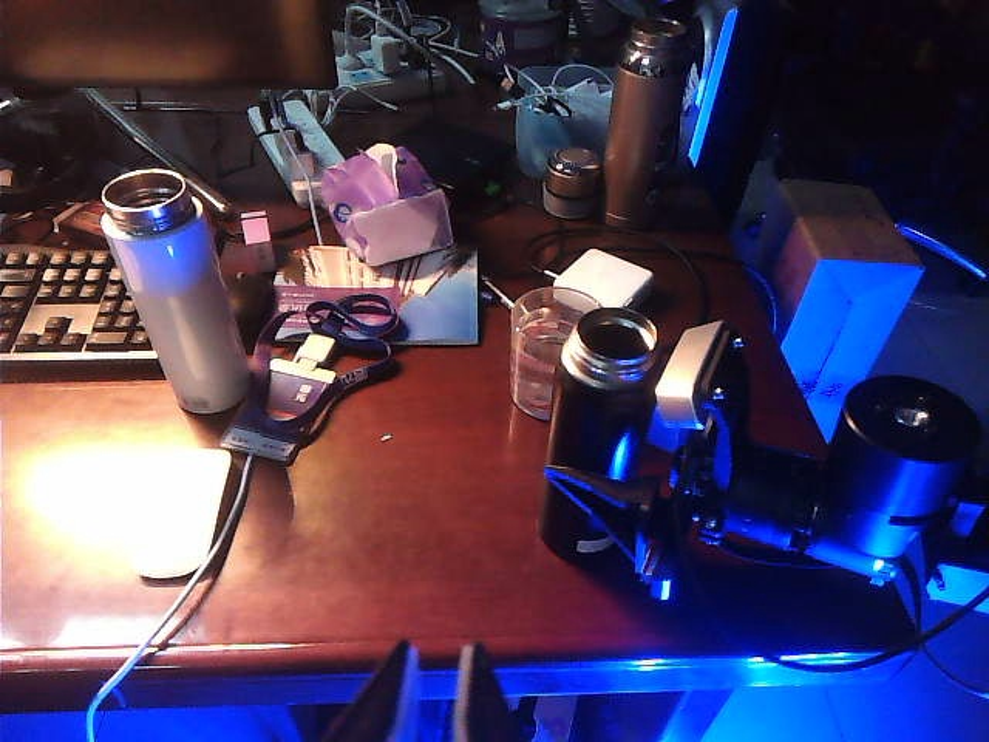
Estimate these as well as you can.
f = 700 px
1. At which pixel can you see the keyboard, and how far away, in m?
(39, 302), 0.660 metres
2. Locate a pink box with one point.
(387, 209)
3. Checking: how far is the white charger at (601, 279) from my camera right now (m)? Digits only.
0.721
